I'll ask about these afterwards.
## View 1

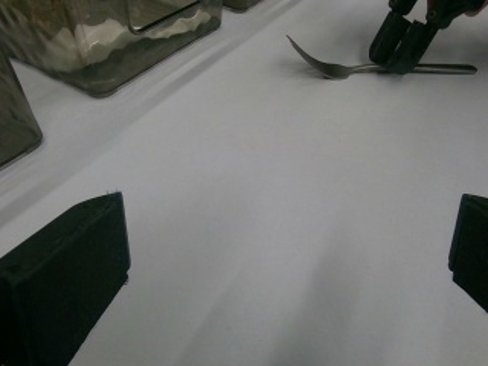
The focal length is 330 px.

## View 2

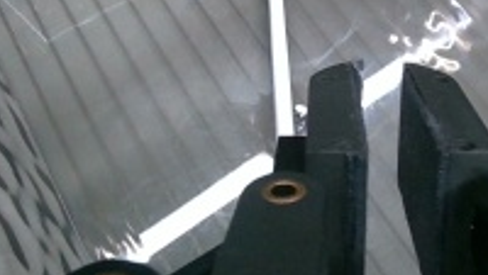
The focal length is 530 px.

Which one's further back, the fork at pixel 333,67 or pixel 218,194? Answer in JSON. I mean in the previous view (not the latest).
{"value": "fork at pixel 333,67"}
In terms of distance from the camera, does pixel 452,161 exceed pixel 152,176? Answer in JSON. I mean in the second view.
{"value": false}
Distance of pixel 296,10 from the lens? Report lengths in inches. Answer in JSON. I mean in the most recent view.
{"value_in": 7.6}
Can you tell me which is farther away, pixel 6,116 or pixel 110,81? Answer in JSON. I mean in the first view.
{"value": "pixel 110,81"}
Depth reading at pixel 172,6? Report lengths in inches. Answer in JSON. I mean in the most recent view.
{"value_in": 7.8}
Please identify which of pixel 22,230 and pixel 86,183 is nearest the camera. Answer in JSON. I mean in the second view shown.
{"value": "pixel 22,230"}
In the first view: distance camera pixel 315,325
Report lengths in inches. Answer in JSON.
{"value_in": 5.5}
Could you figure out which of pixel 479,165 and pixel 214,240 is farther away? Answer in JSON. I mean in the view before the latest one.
{"value": "pixel 479,165"}
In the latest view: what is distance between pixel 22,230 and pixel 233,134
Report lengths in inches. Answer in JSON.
{"value_in": 2.7}
